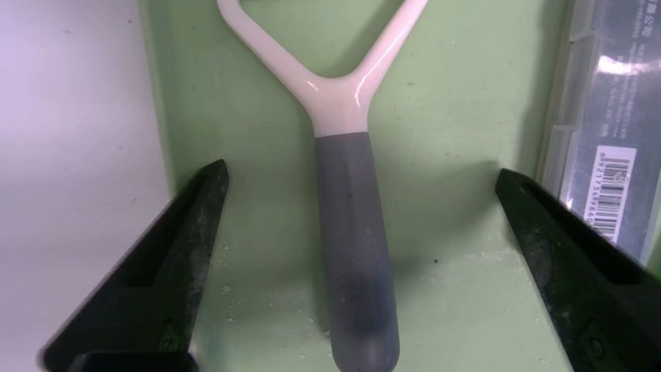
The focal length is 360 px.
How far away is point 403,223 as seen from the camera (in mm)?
132

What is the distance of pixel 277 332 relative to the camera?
0.456 ft

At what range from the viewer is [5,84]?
0.124 meters

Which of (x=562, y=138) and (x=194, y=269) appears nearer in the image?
(x=194, y=269)

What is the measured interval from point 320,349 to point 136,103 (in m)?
0.113

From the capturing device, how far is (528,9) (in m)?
0.120

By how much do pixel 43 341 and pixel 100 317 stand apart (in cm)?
10.8

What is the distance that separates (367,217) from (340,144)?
0.080ft

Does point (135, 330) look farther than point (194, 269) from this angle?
No

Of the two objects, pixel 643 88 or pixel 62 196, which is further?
pixel 62 196

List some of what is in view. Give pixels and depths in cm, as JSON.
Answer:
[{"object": "peeler", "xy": [350, 220], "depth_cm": 11.3}]

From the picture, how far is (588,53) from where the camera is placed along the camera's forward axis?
110 mm

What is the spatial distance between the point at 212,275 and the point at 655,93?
16.0 centimetres

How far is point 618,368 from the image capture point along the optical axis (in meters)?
0.068

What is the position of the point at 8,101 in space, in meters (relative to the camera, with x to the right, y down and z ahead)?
(-0.111, -0.029, 0.125)

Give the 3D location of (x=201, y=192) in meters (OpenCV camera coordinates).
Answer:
(-0.036, 0.002, 0.102)

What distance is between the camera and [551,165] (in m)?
0.119

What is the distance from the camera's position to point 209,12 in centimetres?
11.9
